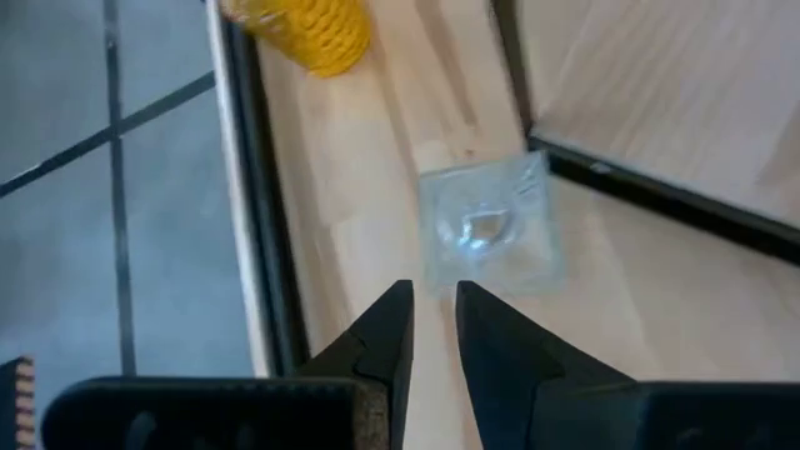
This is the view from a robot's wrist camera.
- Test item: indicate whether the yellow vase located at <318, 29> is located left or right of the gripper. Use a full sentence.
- To bring the tool in line with the yellow vase located at <318, 29>, nudge it left.
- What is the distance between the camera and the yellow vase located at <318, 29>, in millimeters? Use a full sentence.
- The z-distance from the camera to the yellow vase located at <318, 29> is 241 mm.
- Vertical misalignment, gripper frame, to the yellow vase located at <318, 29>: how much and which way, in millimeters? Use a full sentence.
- In the gripper frame, the vertical correction needed to align with the yellow vase located at <318, 29> is 85 mm up.
